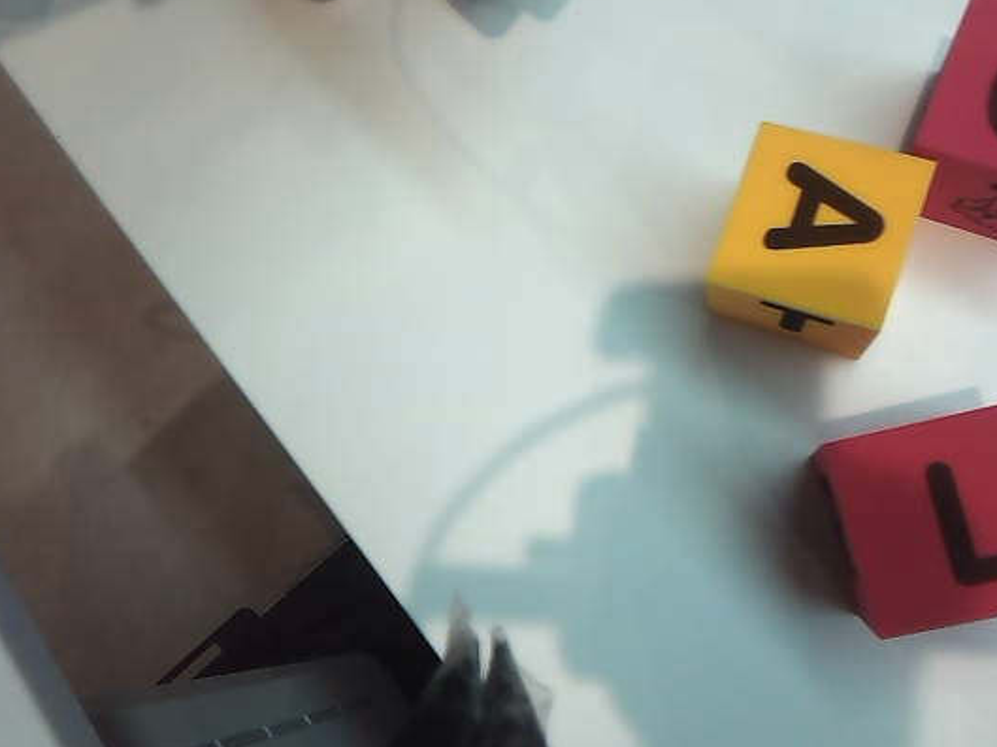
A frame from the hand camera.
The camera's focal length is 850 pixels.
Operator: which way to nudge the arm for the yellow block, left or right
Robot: Right
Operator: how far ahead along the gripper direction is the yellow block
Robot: 6.4 inches
